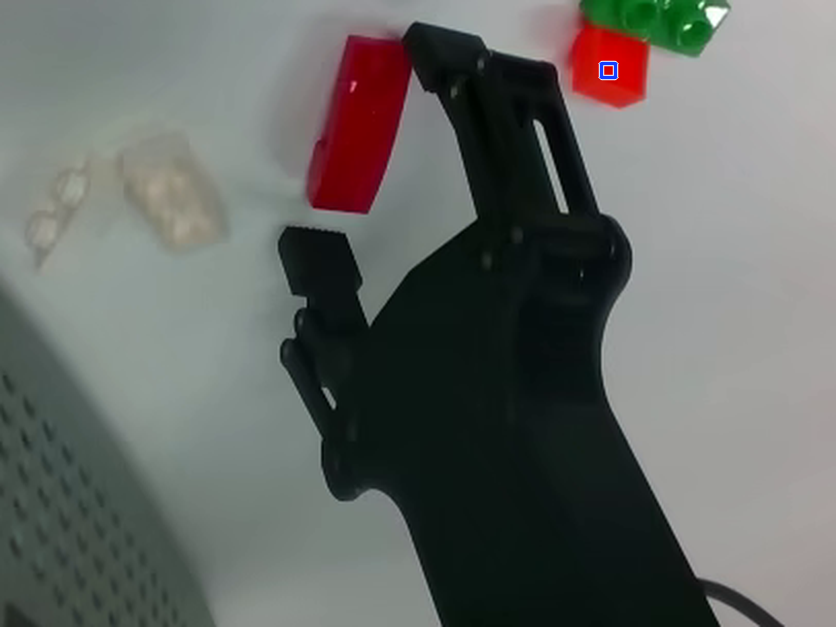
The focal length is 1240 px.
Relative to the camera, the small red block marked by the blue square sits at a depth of 305 millimeters.
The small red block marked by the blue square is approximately 20 millimeters in width.
